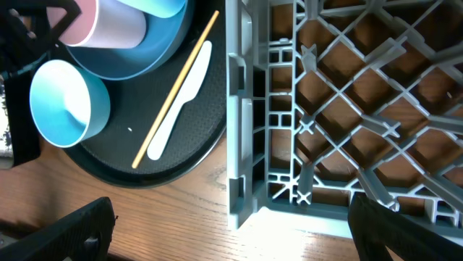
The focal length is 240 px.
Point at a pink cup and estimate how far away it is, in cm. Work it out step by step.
Pixel: (108, 26)
Edge pixels: (74, 22), (145, 25)
Span in pixels = √((145 − 74)² + (25 − 22)²) = 71 px
Actual span ≈ 8.0 cm
Distance from the camera = focal length × actual span / span in pixels = 240 × 8.0 / 71 = 27.0 cm
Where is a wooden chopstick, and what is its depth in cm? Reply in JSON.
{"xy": [166, 106], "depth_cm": 30.8}
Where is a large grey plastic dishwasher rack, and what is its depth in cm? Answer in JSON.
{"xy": [256, 54], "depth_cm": 21.3}
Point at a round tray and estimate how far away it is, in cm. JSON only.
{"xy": [103, 155], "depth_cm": 36.4}
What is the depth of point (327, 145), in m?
0.252
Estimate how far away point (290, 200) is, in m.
0.257
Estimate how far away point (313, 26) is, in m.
0.242
